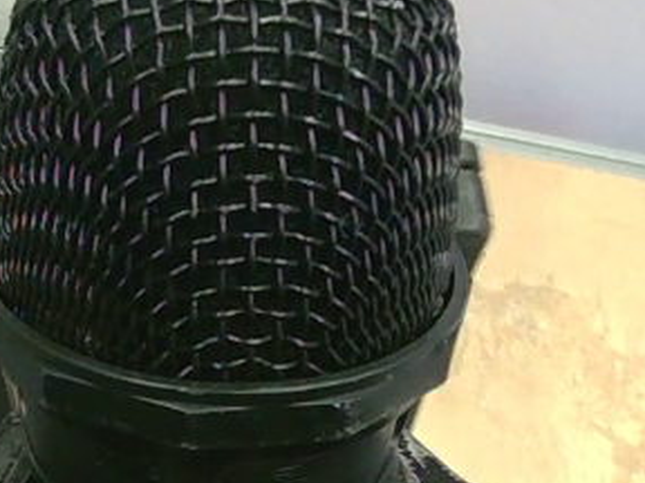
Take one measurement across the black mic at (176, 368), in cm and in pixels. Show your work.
True span ≈ 4.0 cm
Edges: (3, 368), (446, 368)
Apparent span = 446 - 3 = 443 px
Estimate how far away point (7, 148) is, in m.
0.09
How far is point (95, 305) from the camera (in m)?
0.08
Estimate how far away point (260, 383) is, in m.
0.08
